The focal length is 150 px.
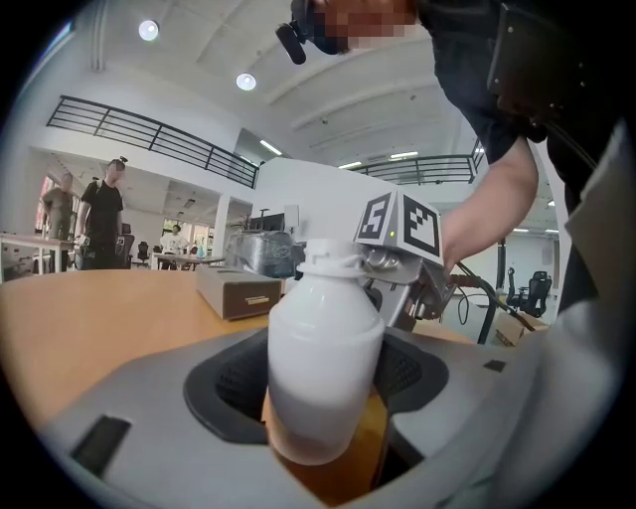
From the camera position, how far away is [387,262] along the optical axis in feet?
0.573

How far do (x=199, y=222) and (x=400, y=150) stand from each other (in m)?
11.983

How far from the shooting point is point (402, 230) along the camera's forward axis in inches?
5.53

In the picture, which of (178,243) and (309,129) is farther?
(309,129)

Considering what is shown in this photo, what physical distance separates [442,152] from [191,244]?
14.500 m

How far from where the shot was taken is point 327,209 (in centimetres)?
337.4

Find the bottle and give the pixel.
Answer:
(325, 348)

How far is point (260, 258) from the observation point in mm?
1481

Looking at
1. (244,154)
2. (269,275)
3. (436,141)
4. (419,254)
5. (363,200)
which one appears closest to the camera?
(419,254)

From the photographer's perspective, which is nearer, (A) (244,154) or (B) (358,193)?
(B) (358,193)

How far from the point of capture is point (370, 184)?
9.472ft

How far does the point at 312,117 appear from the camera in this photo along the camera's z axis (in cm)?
529.9

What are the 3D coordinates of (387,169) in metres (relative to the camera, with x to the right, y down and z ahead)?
(2.403, -2.820, 4.542)

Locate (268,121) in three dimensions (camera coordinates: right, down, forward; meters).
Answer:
(-2.145, -5.704, 5.227)

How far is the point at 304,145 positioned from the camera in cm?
708.1

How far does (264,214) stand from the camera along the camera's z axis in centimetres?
449.3

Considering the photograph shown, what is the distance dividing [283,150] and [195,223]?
21.869 ft

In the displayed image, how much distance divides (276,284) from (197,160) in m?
5.688
